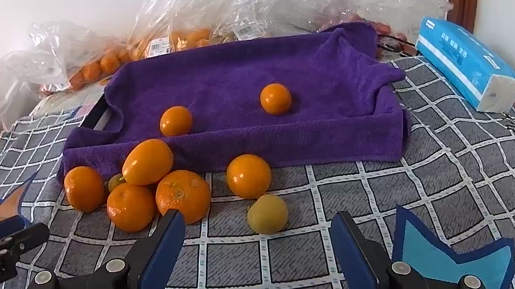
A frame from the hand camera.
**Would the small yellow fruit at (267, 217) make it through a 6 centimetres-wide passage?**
yes

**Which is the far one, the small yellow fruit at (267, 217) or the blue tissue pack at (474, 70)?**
blue tissue pack

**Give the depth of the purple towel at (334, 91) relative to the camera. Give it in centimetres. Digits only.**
29.0

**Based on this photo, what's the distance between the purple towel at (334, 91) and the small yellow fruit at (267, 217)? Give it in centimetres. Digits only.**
18.3

